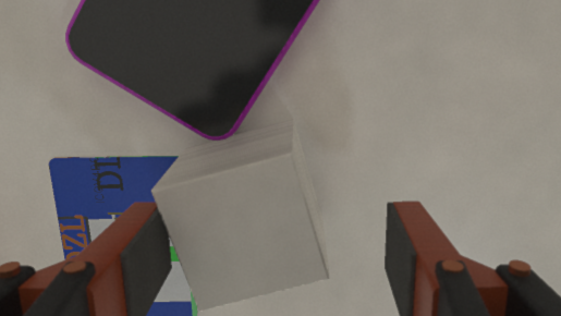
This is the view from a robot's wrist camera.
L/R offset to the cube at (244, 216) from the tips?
left by 0.9 cm
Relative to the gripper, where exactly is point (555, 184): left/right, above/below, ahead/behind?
right by 11.2 cm, up by 0.3 cm, forward by 3.9 cm
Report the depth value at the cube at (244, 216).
around 13.7 cm
